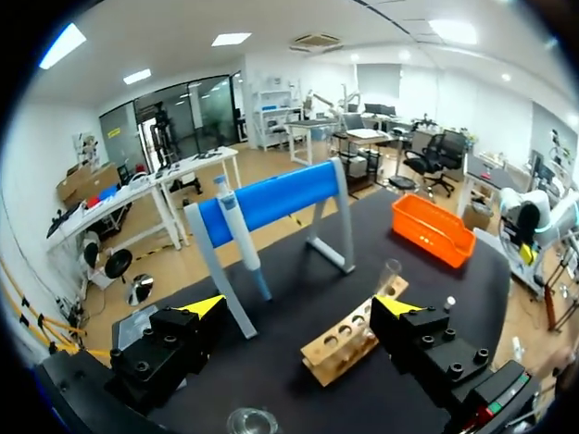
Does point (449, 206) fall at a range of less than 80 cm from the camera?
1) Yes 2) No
2) No
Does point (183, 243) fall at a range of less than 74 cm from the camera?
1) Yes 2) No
2) No
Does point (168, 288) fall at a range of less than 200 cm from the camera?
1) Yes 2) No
1) Yes
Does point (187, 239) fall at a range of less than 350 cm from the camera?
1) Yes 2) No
1) Yes
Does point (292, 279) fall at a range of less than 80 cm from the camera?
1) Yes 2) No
1) Yes
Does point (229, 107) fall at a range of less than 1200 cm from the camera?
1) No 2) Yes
2) Yes
